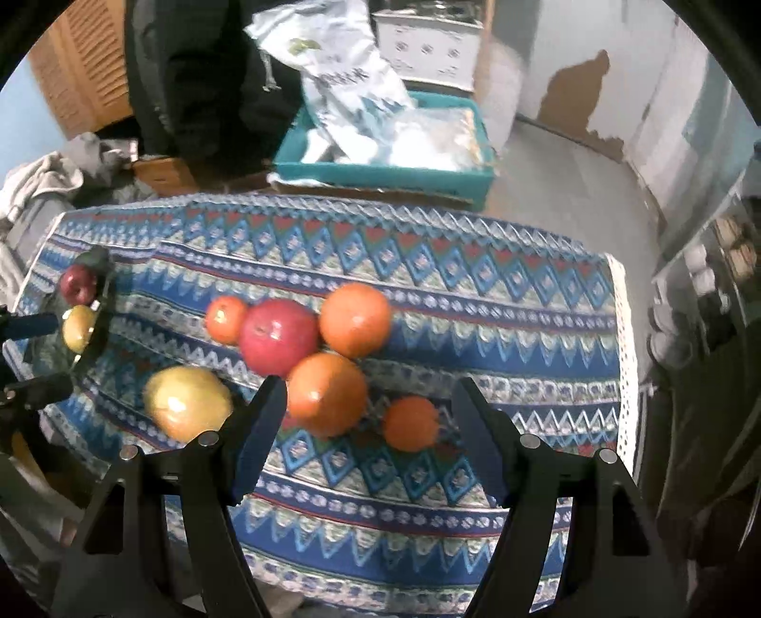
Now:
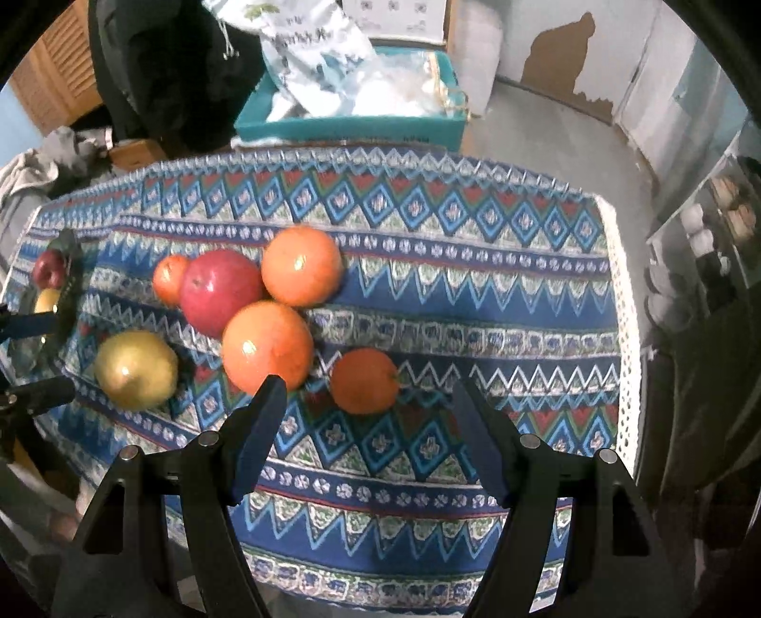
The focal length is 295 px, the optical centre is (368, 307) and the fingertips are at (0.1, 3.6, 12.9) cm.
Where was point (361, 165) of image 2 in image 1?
[406, 223]
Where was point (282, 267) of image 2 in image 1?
[342, 322]
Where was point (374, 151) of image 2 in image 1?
[416, 210]
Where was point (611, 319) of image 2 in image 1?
[615, 370]
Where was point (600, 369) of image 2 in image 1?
[602, 412]
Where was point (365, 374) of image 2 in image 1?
[414, 418]
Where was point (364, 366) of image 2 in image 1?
[413, 411]
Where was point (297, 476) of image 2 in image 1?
[345, 503]
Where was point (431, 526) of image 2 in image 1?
[458, 544]
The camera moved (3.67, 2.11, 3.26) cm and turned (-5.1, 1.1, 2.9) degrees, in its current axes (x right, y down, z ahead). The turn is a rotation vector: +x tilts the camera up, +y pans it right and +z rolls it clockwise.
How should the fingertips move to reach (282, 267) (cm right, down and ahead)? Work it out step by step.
Match in image 1: (342, 322)
Lens distortion: too large to triangulate
Depth by eye ≈ 20.2 cm
Right of the camera ≈ -6.1 cm
Down from the camera ≈ -2.9 cm
From the fingertips = (right, down, depth) − fingertips = (-6.1, -2.9, 20.2) − (0.1, 3.6, 12.9) = (-6.2, -6.5, 7.3) cm
Would the fingertips close on that exact spot? no
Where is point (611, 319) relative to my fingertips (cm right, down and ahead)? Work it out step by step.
Match in image 1: (615, 370)
Lens distortion: too large to triangulate
Depth by eye ≈ 19.7 cm
Right of the camera ≈ 21.9 cm
Down from the camera ≈ 1.1 cm
From the fingertips = (right, down, depth) − fingertips = (21.9, 1.1, 19.7) − (0.1, 3.6, 12.9) = (21.8, -2.5, 6.8) cm
Would the fingertips close on that exact spot? no
